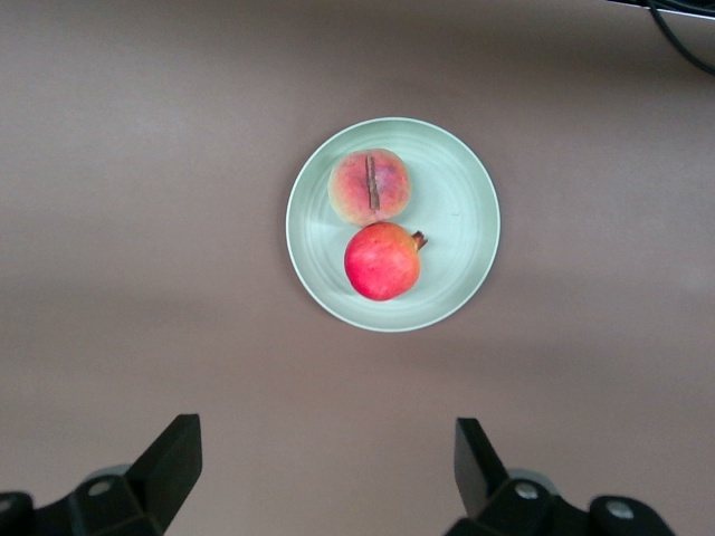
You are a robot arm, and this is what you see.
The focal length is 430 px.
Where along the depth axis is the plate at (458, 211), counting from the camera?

0.474 m

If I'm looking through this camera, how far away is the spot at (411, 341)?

0.503 m

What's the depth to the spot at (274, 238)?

0.483 m

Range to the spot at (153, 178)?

0.471 m

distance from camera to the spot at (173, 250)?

0.485 m

